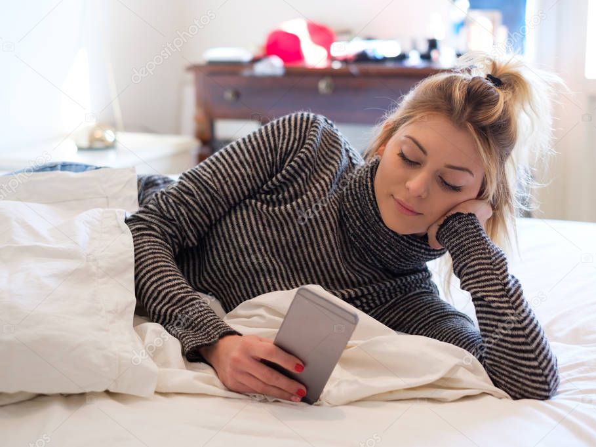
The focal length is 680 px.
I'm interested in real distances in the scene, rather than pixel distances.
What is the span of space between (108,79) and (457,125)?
1993 millimetres

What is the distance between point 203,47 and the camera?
3088mm

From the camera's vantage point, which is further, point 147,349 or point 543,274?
point 543,274

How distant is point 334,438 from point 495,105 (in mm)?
541

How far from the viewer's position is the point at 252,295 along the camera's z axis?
101 cm

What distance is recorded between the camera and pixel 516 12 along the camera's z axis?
8.21 ft

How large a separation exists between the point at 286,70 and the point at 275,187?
57.6 inches

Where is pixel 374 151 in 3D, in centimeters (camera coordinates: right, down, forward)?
(13, -12, 113)

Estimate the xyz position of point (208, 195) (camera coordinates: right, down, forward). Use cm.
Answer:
(-13, -4, 101)

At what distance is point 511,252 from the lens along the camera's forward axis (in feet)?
3.91

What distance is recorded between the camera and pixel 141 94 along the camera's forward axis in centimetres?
292

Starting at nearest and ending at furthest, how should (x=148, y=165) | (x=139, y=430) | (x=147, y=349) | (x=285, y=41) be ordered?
(x=139, y=430), (x=147, y=349), (x=148, y=165), (x=285, y=41)

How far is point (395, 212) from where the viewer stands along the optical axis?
988 mm

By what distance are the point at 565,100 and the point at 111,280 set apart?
6.40ft

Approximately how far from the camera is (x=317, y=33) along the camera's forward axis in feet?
8.91

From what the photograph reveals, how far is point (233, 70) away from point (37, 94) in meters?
0.70

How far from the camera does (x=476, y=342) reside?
36.8 inches

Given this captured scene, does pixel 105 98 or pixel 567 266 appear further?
pixel 105 98

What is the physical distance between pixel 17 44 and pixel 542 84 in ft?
5.37

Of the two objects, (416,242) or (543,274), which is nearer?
(416,242)

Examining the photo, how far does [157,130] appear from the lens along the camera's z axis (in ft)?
9.98

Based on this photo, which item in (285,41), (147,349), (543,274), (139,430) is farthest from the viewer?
(285,41)

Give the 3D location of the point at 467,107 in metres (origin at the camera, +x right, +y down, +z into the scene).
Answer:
(0.24, -0.17, 0.98)
